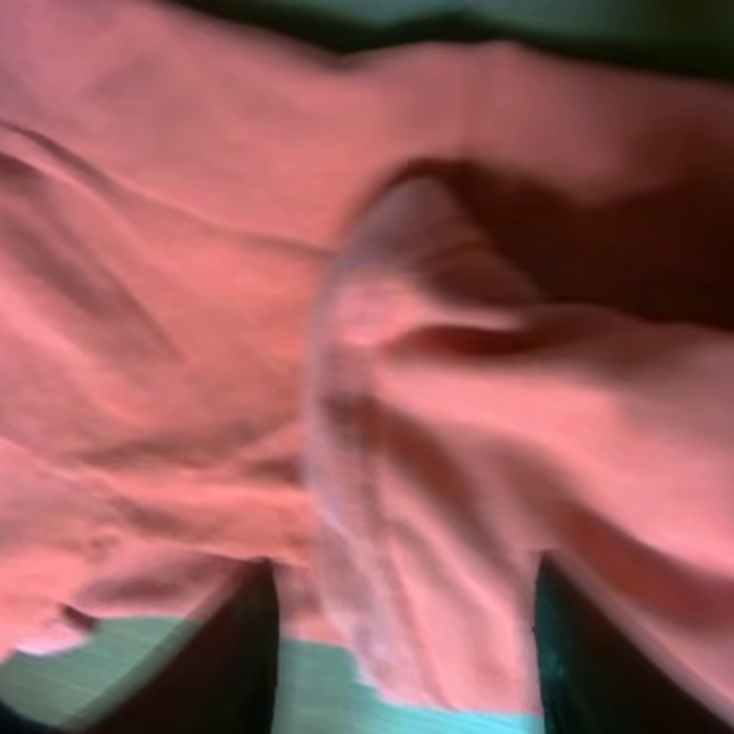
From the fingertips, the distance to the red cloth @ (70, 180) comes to 136mm.
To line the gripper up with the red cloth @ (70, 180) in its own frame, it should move 84mm to the left and 44mm up.
